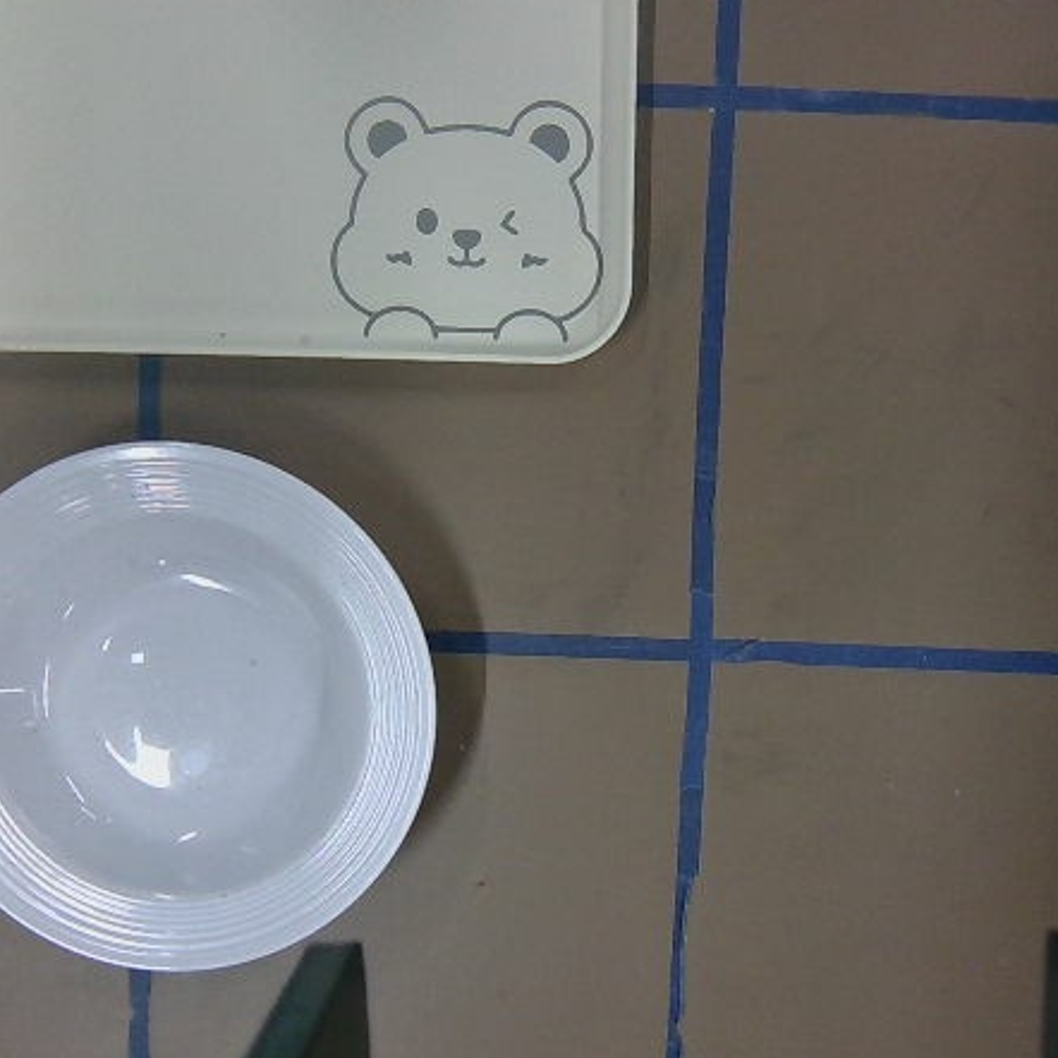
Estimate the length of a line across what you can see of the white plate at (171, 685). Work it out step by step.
Actual size ≈ 22.4 cm
Edge pixels: (167, 444), (167, 968)
Size in pixels = 968 - 444 = 524 px
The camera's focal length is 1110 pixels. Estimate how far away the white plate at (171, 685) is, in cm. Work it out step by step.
Depth = focal length * actual size / size in pixels = 1110 * 22.4 / 524 = 47.5 cm
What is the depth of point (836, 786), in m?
0.500
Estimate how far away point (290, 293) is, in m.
0.480
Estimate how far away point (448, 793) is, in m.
0.498
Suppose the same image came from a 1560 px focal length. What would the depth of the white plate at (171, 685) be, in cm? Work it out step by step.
Depth = focal length * actual size / size in pixels = 1560 * 22.4 / 524 = 66.7 cm
